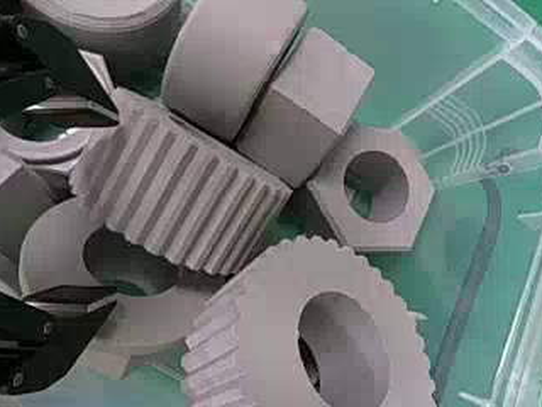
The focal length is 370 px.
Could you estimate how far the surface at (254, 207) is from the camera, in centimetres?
Roughly 18.2 cm.
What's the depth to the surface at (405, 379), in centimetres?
15.7 cm, roughly.
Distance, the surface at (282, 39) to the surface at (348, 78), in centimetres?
It comes to 4.5 cm.
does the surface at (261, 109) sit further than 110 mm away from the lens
Yes.
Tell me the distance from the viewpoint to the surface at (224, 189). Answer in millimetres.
Roughly 172 mm from the viewpoint.
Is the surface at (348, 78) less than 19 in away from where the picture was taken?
Yes.
